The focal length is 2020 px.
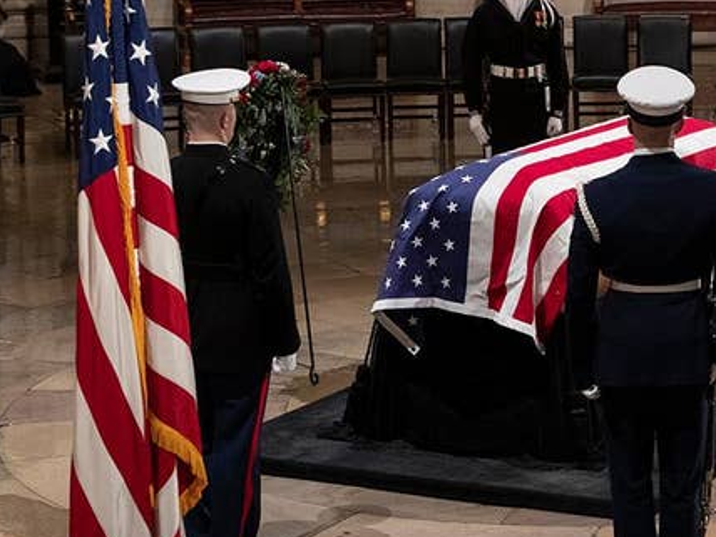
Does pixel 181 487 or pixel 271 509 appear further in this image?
pixel 271 509

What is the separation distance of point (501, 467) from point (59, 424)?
215cm

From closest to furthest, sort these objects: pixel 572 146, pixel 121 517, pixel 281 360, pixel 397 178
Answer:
pixel 121 517
pixel 281 360
pixel 572 146
pixel 397 178

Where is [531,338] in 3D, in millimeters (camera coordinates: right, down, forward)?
(666, 271, 7772)

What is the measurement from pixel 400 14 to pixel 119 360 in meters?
16.2

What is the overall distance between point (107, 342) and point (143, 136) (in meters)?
0.55

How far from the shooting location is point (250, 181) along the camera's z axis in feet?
21.6

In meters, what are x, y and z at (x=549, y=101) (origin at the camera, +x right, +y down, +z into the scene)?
(1.12, -0.98, 11.80)

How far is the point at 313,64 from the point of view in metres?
19.7

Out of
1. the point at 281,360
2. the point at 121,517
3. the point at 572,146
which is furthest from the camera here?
the point at 572,146

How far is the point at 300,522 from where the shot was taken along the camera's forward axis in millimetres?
7451

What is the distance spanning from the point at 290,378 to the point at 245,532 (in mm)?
2697

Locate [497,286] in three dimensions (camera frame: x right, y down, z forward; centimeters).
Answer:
(53, 7, 769)

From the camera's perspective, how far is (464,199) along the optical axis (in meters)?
7.87

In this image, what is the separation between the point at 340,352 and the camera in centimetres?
989

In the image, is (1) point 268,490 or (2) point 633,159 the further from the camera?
(1) point 268,490

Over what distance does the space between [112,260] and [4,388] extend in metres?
4.44

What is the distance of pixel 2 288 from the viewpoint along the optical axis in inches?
459

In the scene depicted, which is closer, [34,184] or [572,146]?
[572,146]

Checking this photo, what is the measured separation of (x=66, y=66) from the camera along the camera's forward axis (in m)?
16.0

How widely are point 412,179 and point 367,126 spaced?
295cm

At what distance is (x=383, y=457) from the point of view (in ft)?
26.2

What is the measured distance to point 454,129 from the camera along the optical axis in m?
17.0
